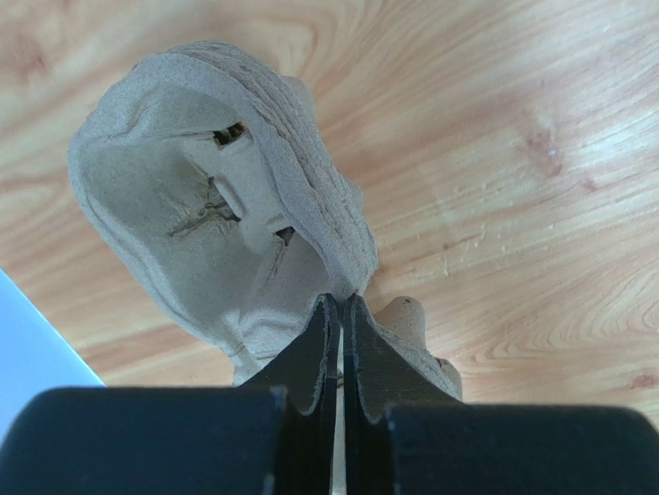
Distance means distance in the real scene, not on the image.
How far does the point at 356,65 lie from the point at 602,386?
245mm

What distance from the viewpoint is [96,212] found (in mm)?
156

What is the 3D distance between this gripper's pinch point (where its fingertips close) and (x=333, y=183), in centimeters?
4.2

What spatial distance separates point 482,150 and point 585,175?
5.3 centimetres

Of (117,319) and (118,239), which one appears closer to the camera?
(118,239)

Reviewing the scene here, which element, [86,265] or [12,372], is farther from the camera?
[12,372]

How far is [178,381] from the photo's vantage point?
1.040ft

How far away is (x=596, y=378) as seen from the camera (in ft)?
0.892

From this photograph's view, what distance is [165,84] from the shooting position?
0.449 ft

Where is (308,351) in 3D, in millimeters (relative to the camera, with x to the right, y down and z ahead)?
(-4, 22, 96)

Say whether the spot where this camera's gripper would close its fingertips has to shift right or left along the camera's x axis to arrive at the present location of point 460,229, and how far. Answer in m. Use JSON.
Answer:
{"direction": "right", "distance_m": 0.066}

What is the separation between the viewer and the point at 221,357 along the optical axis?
30.1 cm

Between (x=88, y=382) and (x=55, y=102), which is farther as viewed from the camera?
(x=88, y=382)

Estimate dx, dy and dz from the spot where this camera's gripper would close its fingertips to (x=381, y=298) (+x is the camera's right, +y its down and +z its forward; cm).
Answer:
(2.6, 0.9, 11.4)

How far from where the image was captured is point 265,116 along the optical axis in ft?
0.410

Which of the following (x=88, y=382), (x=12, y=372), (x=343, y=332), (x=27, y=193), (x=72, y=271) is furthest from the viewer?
(x=88, y=382)

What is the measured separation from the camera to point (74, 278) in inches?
11.21

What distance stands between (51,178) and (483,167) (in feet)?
0.769

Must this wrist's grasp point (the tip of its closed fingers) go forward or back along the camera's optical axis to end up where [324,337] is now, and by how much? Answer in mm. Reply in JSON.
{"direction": "back", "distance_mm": 44}

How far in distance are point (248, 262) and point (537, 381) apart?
20.6 cm

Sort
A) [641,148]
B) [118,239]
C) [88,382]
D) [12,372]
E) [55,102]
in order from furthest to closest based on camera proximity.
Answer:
[88,382], [12,372], [55,102], [641,148], [118,239]

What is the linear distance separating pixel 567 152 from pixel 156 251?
189mm

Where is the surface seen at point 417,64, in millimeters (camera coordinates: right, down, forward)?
(40, -83, 201)

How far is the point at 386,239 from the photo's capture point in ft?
0.803

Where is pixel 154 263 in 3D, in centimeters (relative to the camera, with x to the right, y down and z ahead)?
(-6.3, 0.6, 16.3)

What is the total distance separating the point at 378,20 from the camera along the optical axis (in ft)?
0.640

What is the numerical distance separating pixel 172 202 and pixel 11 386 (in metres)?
0.244
